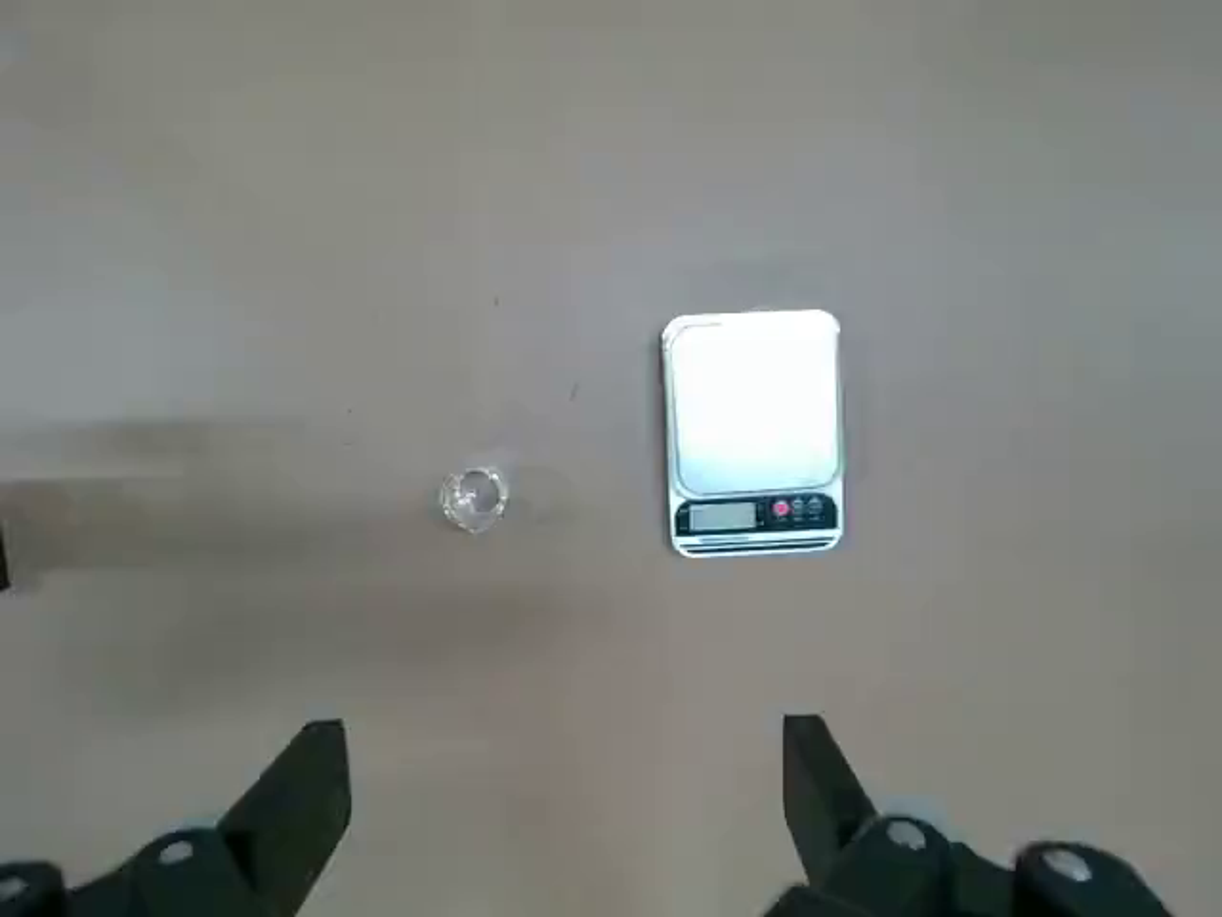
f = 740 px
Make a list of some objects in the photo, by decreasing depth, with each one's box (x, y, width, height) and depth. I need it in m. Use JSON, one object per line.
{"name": "clear glass cup", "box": [439, 466, 71, 67], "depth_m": 0.640}
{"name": "silver digital scale", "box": [663, 309, 181, 249], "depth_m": 0.604}

